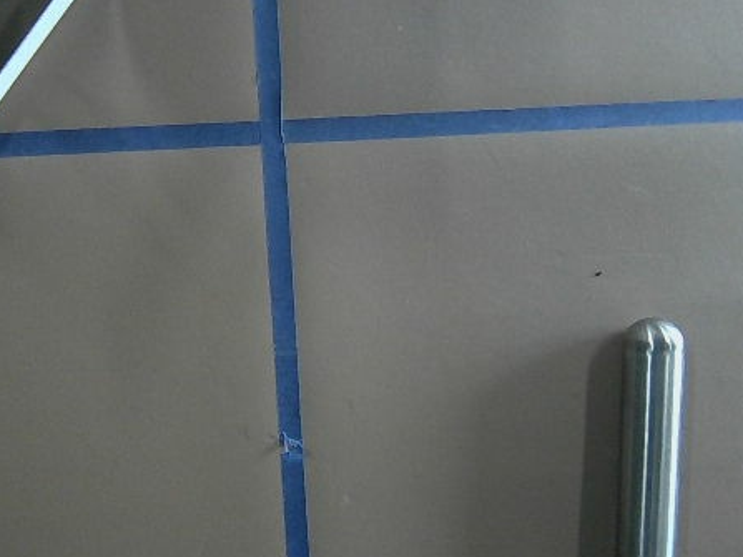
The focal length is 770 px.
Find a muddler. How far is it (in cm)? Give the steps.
Location: (635, 509)
Edges: (620, 495), (680, 498)
Span in the image = sqrt((680 - 620)^2 + (498 - 495)^2) = 60 px
Physical span ≈ 2.5 cm
Distance from the camera = focal length * physical span / span in the image = 770 * 2.5 / 60 = 32.1 cm
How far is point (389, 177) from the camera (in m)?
0.32
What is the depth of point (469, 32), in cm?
31.8
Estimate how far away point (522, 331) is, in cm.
33.4
